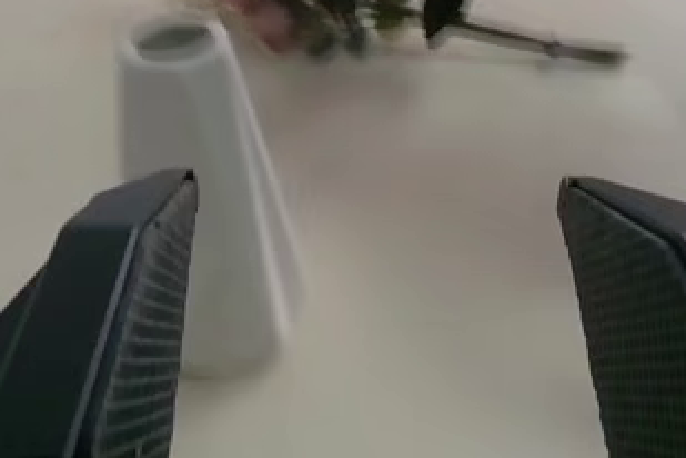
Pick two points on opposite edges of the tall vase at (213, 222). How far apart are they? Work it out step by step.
Real size ≈ 14.2 cm
Endpoints: (151, 21), (258, 365)
Size in pixels = √((258 − 151)² + (365 − 21)²) = 360 px
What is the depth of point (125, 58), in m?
0.308
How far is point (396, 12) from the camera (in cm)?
57.8
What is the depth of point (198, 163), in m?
0.319
